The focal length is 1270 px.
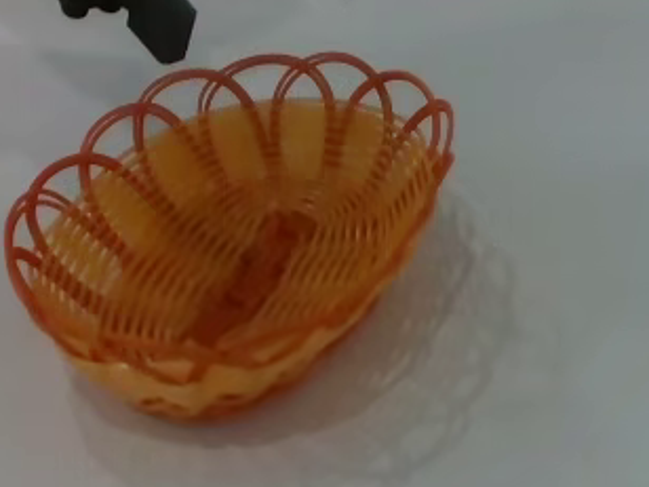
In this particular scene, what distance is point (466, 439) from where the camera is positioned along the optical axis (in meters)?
0.356

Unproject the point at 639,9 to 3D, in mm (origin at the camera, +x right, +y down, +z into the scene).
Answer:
(143, -106, 590)

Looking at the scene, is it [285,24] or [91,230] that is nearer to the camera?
[91,230]

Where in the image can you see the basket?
[401, 131]

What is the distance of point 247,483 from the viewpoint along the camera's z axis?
34.4 cm

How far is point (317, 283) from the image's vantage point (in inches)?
15.97

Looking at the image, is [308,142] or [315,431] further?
[308,142]

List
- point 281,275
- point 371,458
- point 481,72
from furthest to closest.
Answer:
1. point 481,72
2. point 281,275
3. point 371,458

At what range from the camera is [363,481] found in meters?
0.344

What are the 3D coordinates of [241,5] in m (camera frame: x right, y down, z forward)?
(-0.039, -0.112, 0.603)

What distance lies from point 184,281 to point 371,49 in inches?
7.48

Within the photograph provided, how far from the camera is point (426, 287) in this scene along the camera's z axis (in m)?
0.416

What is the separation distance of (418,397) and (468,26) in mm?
254

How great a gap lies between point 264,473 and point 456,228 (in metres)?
0.134

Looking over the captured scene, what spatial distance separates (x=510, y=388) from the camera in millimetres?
373

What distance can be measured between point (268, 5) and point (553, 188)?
0.198 metres

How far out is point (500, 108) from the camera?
0.516m

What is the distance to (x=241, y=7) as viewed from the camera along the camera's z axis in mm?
601
